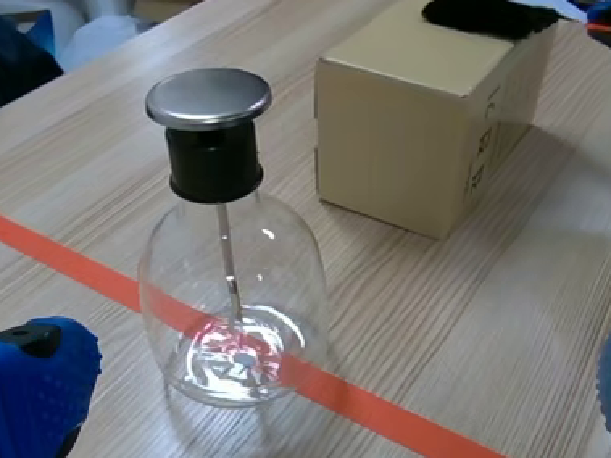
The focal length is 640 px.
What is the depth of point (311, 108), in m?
0.54
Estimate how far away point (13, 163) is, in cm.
50.6
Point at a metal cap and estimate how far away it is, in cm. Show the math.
Position in the image: (215, 97)
Edges: (147, 99), (271, 99)
Span in the image = 271 - 147 = 124 px
Physical span: about 4.8 cm
Depth = focal length * physical span / span in the image = 640 * 4.8 / 124 = 24.8 cm
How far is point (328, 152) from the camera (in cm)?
41.9
